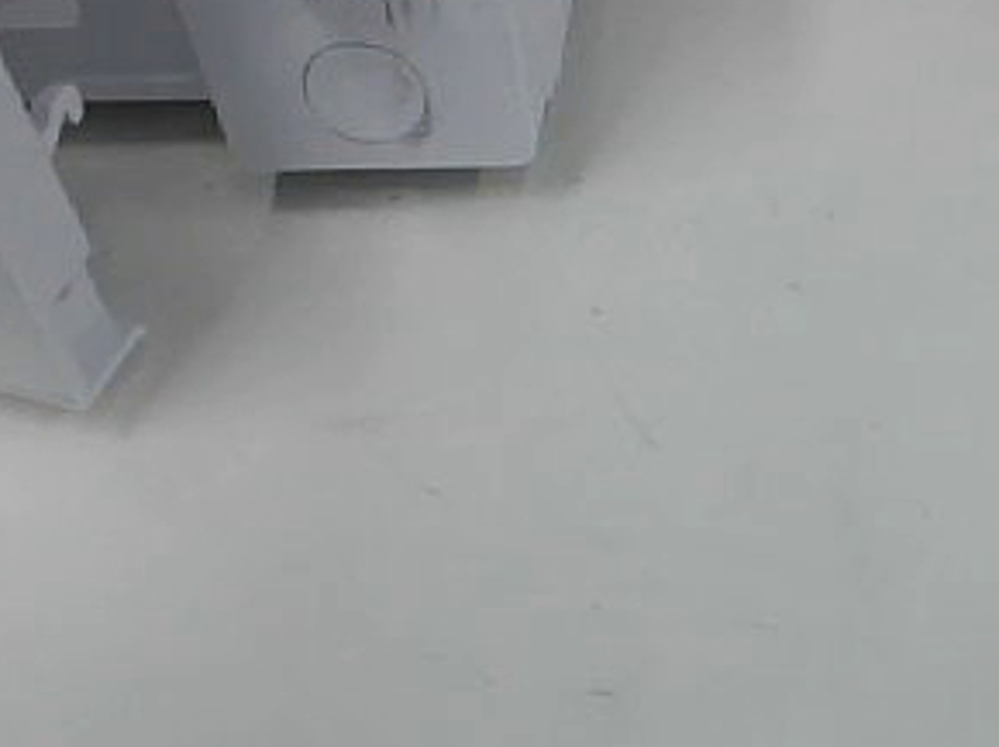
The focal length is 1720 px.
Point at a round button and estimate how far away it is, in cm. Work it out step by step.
Pixel: (363, 94)
Opposite edges: (308, 94), (425, 94)
Size in pixels = 425 − 308 = 117 px
Actual size ≈ 3.4 cm
Distance = focal length × actual size / size in pixels = 1720 × 3.4 / 117 = 50.0 cm
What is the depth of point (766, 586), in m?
0.434
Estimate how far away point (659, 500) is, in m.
0.454
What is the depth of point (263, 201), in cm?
54.1
